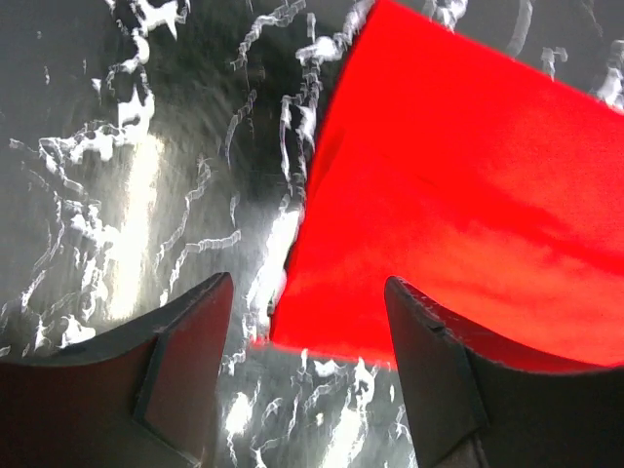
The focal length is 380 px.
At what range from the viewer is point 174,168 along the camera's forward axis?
20.9 cm

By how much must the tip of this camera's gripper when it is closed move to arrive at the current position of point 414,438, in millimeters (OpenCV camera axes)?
(32, 40, -38)

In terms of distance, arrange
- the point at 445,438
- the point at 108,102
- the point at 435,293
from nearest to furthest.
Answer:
the point at 445,438
the point at 108,102
the point at 435,293

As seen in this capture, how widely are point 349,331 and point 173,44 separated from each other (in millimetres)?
200

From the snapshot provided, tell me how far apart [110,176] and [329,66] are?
133 millimetres

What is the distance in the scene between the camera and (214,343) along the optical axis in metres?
0.125

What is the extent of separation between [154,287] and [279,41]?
15.8 cm

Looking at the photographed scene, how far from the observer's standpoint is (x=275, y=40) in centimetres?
19.7

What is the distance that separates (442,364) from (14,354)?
0.259 metres

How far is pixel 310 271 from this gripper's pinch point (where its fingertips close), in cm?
9.4

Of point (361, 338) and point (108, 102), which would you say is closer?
point (108, 102)

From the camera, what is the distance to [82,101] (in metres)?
0.191

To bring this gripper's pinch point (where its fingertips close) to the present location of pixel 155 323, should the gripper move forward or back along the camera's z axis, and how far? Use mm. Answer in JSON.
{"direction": "back", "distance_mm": 55}

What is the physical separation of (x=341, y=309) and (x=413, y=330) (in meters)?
0.142

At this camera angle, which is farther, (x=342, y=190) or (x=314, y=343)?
(x=314, y=343)

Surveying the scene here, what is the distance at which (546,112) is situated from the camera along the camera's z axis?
0.758ft

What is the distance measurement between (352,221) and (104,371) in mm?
187

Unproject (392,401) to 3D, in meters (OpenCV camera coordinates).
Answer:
(0.062, 0.128, 0.297)

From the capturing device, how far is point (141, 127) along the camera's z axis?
200 millimetres

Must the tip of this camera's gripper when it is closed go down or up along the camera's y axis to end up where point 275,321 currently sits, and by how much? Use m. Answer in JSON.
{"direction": "down", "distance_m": 0.035}

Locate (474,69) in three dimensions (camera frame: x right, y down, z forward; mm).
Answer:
(92, -96, 215)

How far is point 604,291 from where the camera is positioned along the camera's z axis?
28.9cm

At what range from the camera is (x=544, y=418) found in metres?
0.053

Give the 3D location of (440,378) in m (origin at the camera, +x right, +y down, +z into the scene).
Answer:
(0.030, 0.034, 0.090)

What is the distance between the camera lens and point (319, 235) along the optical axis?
236 millimetres

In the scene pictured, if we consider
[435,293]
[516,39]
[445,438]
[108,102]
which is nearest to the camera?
[445,438]

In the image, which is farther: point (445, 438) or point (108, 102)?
point (108, 102)
